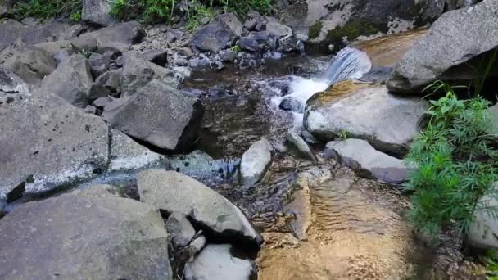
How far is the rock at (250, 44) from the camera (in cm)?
807.8
